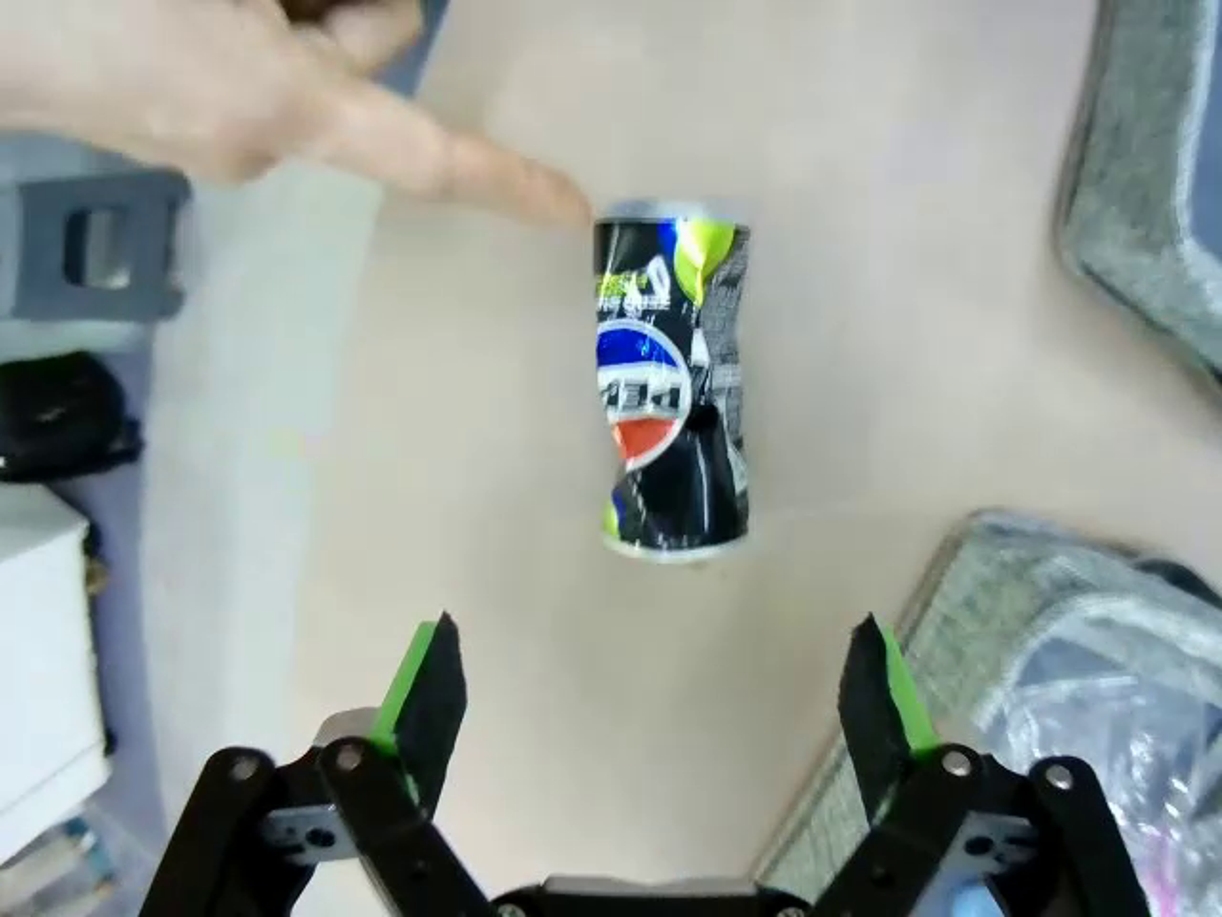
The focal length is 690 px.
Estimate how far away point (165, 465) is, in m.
1.411
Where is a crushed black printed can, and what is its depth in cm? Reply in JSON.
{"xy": [669, 258], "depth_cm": 19.7}
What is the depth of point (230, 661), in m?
1.499
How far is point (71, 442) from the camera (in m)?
1.275
